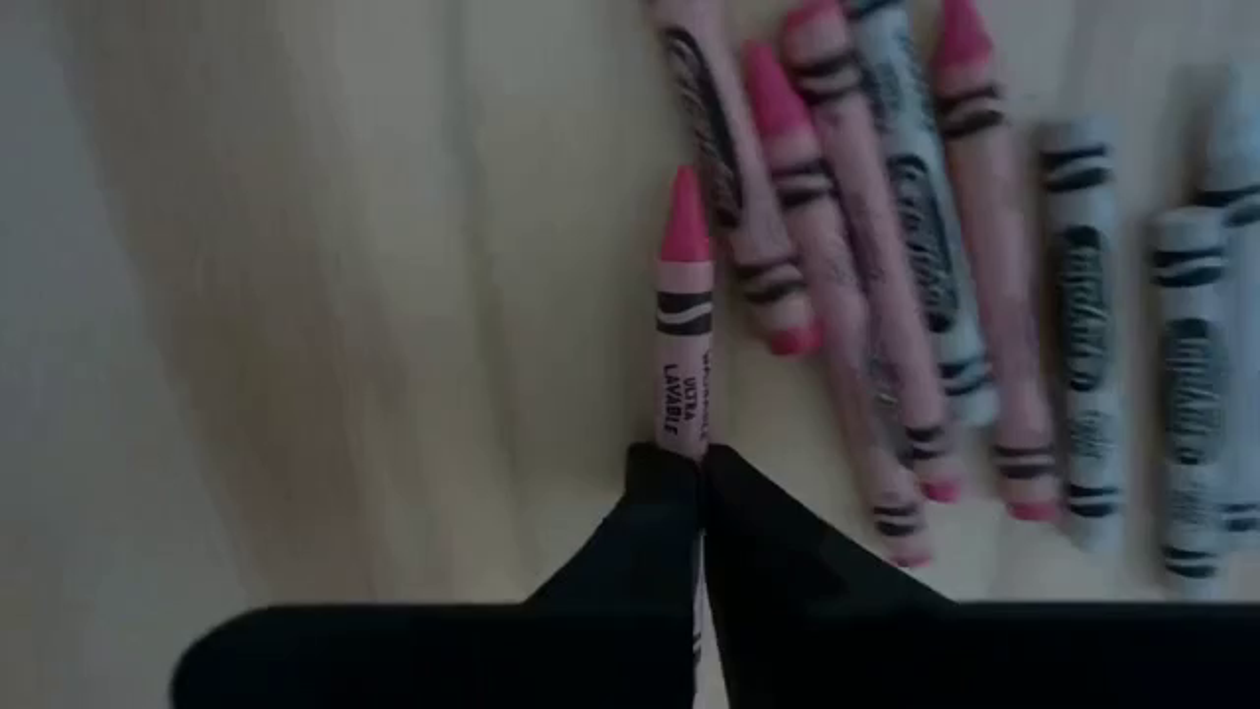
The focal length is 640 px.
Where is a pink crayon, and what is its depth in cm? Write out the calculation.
Pixel: (680, 335)
Endpoints: (683, 453), (686, 168)
Apparent size = √((686 − 683)² + (453 − 168)²) = 285 px
Physical size ≈ 4.1 cm
Depth = focal length × physical size ÷ apparent size = 640 × 4.1 ÷ 285 = 9.2 cm
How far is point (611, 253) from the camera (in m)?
0.09
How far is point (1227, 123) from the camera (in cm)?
9.4
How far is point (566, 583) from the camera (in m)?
0.06
